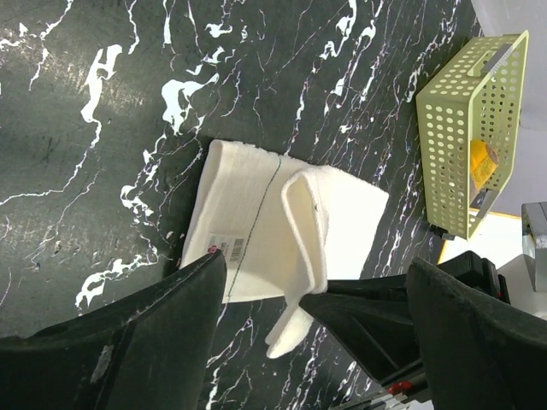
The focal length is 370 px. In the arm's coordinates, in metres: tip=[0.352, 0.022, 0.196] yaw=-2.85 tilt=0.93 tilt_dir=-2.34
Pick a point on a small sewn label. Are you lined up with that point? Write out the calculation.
Small sewn label: pixel (230, 243)
Spot straight below the gripper: (121, 160)
Error right in the image ≈ 0.075 m
Error up in the image ≈ -0.101 m
Image right, in the arm's axes = (cos(yaw), sin(yaw)) = (cos(-2.85), sin(-2.85)) = (-0.958, -0.287)
Image up, in the arm's axes = (-sin(yaw), cos(yaw)) = (0.287, -0.958)
Move = error right * image right + error up * image up = 0.075 * (-0.958, -0.287) + (-0.101) * (0.287, -0.958) = (-0.101, 0.075) m
New position = tip + move = (0.352, 0.022) + (-0.101, 0.075) = (0.251, 0.097) m
Length of the move = sqrt((-0.101)^2 + 0.075^2) = 0.126 m
Lined up (within 0.02 m)? 0.126 >= 0.02, so no
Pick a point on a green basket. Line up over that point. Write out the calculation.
Green basket: pixel (469, 98)
Spot straight below the gripper: (121, 160)
Error right in the image ≈ 0.391 m
Error up in the image ≈ -0.001 m
Image right, in the arm's axes = (cos(yaw), sin(yaw)) = (cos(-2.85), sin(-2.85)) = (-0.958, -0.287)
Image up, in the arm's axes = (-sin(yaw), cos(yaw)) = (0.287, -0.958)
Move = error right * image right + error up * image up = 0.391 * (-0.958, -0.287) + (-0.001) * (0.287, -0.958) = (-0.375, -0.111) m
New position = tip + move = (0.352, 0.022) + (-0.375, -0.111) = (-0.023, -0.089) m
Length of the move = sqrt((-0.375)^2 + (-0.111)^2) = 0.391 m
Lined up before moving (within 0.02 m)? 0.391 >= 0.02, so no
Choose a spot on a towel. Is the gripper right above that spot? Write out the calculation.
Towel: pixel (308, 202)
Spot straight below the gripper: (121, 160)
Error right in the image ≈ 0.083 m
Error up in the image ≈ -0.031 m
Image right, in the arm's axes = (cos(yaw), sin(yaw)) = (cos(-2.85), sin(-2.85)) = (-0.958, -0.287)
Image up, in the arm's axes = (-sin(yaw), cos(yaw)) = (0.287, -0.958)
Move = error right * image right + error up * image up = 0.083 * (-0.958, -0.287) + (-0.031) * (0.287, -0.958) = (-0.088, 0.006) m
New position = tip + move = (0.352, 0.022) + (-0.088, 0.006) = (0.264, 0.028) m
Length of the move = sqrt((-0.088)^2 + 0.006^2) = 0.088 m
Lined up (within 0.02 m)? 0.088 >= 0.02, so no
